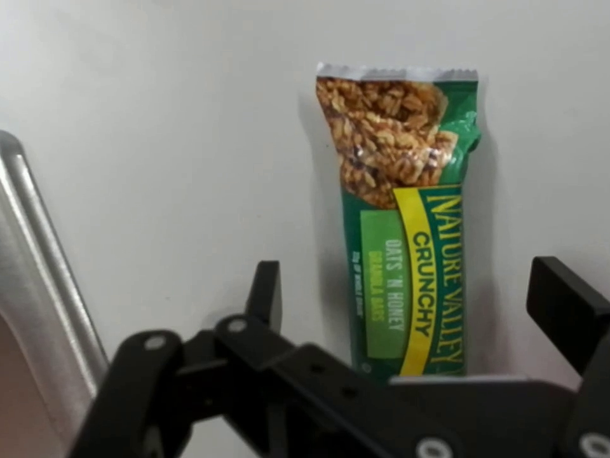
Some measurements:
larger camera distance the point at 308,250 or the point at 265,326:
The point at 308,250
the point at 362,263 depth value:
162 mm
the point at 323,373 distance to camera:
90 mm
closest between the point at 459,340 and the point at 451,399:
The point at 451,399
